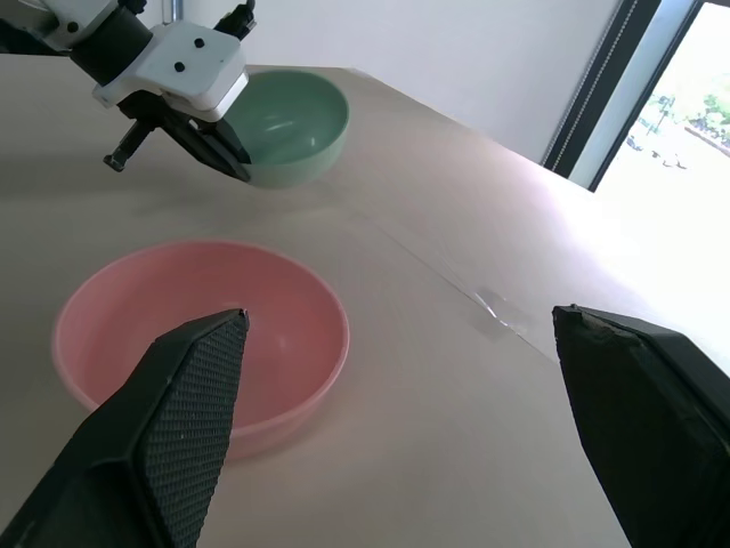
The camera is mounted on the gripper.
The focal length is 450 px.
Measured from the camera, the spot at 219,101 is 273 mm away.
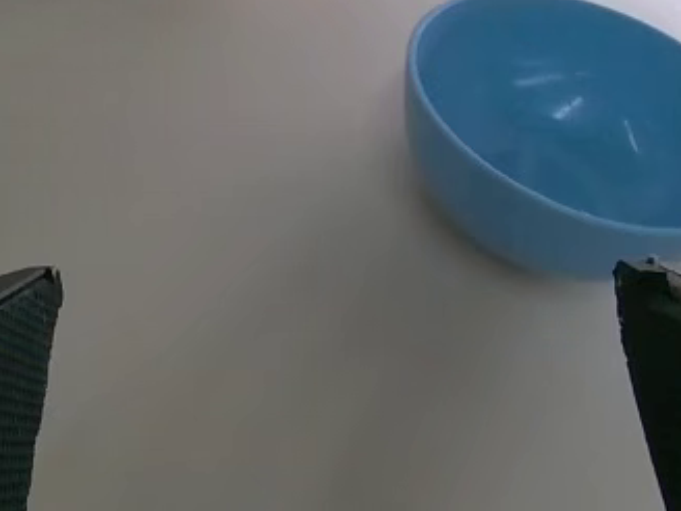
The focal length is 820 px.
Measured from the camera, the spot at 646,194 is 318 mm away.
